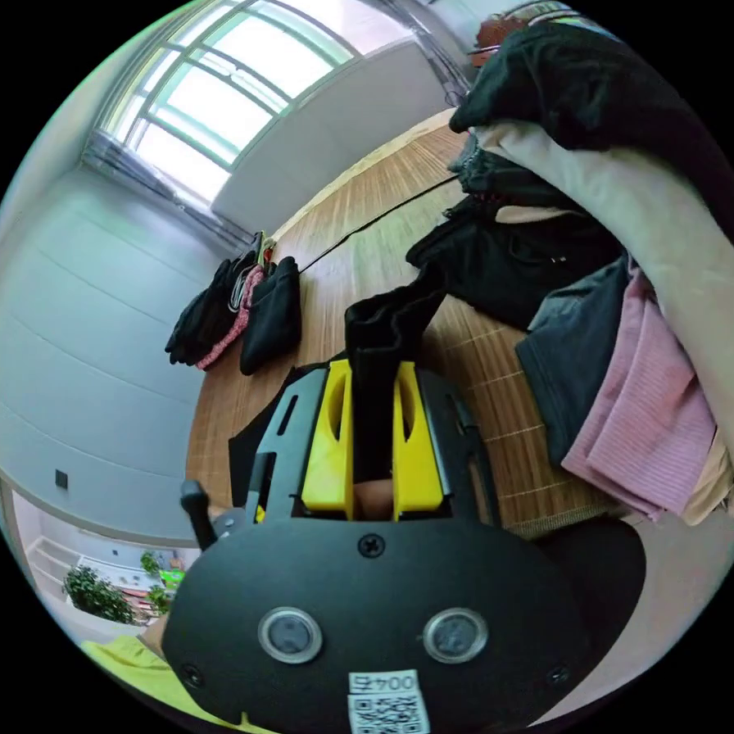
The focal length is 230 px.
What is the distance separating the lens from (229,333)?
2.893 feet

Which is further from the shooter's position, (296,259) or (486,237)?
(296,259)

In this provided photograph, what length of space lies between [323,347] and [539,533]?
505 millimetres

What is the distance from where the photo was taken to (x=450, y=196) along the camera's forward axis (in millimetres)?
452

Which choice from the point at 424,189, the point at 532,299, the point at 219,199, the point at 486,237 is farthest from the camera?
the point at 219,199

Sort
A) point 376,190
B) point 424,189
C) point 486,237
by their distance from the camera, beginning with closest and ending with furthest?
point 486,237 < point 424,189 < point 376,190

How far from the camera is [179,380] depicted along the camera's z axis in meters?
1.412

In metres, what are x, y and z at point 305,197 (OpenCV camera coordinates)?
(-0.562, -1.520, 1.694)

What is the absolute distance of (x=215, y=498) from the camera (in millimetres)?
619

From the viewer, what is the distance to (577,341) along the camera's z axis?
17.8cm

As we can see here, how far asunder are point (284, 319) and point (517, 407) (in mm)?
550

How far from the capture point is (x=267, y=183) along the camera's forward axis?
5.073 feet

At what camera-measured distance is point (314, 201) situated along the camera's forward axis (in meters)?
1.150

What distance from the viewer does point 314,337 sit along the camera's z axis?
55.4 centimetres

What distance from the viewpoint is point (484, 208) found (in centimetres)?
32.8

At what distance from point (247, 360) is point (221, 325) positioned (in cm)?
35.6

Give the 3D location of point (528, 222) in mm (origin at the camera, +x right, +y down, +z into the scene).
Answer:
(266, -244, 278)

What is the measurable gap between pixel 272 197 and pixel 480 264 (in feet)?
7.194

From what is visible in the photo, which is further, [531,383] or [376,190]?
[376,190]

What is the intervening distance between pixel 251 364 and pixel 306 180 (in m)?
1.856

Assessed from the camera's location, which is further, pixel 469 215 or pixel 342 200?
pixel 342 200

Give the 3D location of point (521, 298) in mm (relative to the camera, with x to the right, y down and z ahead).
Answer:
(210, -95, 261)
